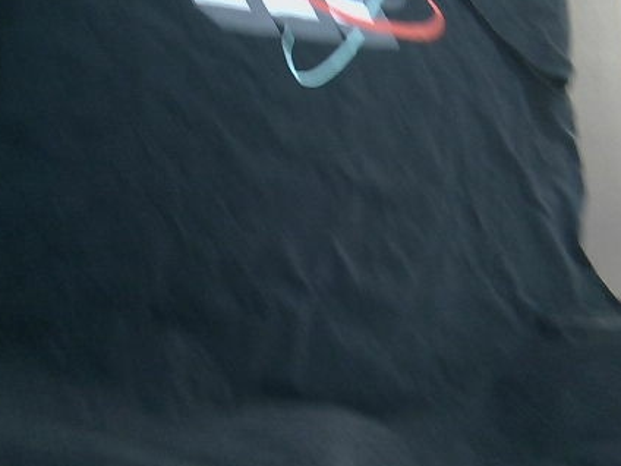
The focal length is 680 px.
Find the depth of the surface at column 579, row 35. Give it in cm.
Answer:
It's roughly 64.9 cm from the lens.
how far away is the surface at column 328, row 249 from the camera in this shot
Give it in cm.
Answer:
Depth: 43.8 cm.
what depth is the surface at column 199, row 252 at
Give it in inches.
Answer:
Close to 15.0 in.
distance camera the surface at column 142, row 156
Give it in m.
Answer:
I'd say 0.369 m.
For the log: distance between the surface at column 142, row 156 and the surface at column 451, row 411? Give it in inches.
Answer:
Roughly 11.2 in in a straight line.
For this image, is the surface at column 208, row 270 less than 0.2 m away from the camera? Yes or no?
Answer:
no
